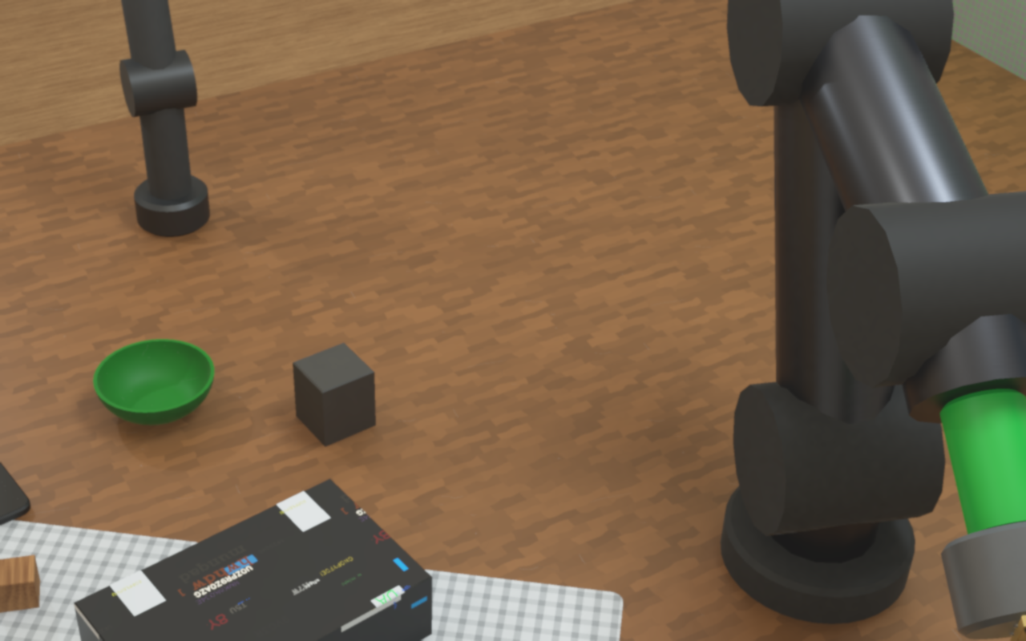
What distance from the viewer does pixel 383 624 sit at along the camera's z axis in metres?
1.02

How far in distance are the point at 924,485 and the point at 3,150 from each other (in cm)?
101.1

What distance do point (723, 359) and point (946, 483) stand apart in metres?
0.22

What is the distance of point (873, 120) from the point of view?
0.92 meters

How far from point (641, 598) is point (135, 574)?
35.4cm

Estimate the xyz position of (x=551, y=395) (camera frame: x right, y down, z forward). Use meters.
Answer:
(0.033, 0.063, 1.286)

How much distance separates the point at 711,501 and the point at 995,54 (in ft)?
2.89

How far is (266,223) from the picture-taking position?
1485 mm

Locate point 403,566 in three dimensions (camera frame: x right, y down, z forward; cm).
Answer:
(-7.4, 16.7, 104.0)

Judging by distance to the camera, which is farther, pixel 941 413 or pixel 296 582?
pixel 296 582

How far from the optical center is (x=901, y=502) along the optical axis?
104.7 centimetres

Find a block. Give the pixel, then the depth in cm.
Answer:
(334, 394), 119.8 cm

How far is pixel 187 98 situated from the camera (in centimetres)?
139.2

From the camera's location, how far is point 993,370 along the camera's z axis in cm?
83.6

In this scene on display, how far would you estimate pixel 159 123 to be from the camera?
1.40 metres

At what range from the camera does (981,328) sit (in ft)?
2.77

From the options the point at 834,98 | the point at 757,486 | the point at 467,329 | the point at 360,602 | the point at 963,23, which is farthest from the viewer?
the point at 963,23

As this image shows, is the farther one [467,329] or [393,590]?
[467,329]
